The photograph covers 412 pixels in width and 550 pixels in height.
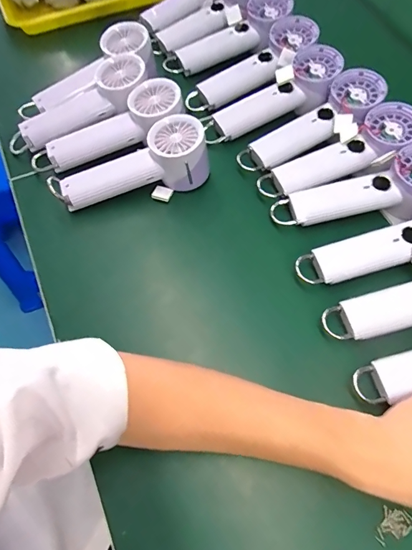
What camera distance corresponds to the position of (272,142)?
0.463 m

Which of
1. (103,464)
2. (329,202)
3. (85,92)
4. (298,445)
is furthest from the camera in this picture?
(85,92)

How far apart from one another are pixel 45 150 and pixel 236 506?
1.457ft

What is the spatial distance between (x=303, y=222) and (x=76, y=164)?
0.283m

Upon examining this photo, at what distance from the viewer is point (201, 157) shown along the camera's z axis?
16.75 inches

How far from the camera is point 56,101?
480mm

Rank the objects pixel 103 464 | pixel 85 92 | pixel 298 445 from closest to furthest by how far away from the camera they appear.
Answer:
pixel 298 445 < pixel 103 464 < pixel 85 92

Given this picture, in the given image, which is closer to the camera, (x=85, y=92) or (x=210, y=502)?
(x=210, y=502)

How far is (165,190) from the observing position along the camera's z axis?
1.483 feet

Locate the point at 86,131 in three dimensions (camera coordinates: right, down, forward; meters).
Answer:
(-0.145, -0.176, 0.461)

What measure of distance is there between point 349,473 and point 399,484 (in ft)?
0.108

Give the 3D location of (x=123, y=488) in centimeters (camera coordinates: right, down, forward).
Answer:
(-7.0, 18.1, 31.8)

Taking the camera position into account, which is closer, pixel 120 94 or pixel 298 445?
pixel 298 445

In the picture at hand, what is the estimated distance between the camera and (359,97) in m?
0.468

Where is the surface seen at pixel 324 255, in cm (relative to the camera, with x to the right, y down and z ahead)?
(12.4, -2.0, 39.5)

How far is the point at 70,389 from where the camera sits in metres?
0.251

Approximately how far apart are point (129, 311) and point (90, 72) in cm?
30.8

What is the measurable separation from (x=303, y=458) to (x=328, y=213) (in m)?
0.265

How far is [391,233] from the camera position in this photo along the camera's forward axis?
15.42 inches

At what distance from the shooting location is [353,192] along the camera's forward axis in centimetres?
42.0

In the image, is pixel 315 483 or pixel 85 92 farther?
pixel 85 92

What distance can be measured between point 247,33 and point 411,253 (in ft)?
1.277

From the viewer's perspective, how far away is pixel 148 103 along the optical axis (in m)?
0.448
